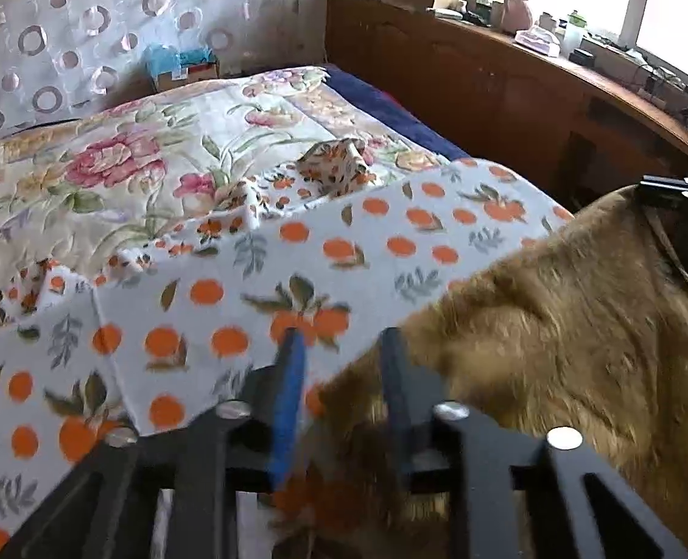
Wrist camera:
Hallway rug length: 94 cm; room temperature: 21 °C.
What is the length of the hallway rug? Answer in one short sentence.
The hallway rug is 94 cm long.
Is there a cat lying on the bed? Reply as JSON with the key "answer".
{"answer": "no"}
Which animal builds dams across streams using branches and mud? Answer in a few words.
The beaver.
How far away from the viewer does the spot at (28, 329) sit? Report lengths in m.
Around 0.17 metres
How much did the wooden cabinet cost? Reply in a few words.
Can't tell from the photo.
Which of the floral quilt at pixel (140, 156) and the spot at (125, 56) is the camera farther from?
The spot at (125, 56)
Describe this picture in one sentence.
A black two-fingered gripper is in front of a bed with patterned covers and a gold-brown cloth, with a wooden cabinet by a window behind.
